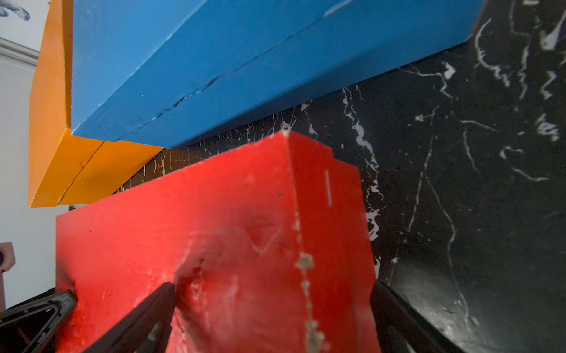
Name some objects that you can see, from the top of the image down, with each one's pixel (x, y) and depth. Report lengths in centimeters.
- blue box: [168, 73], 13.0 cm
- orange box: [65, 168], 30.9 cm

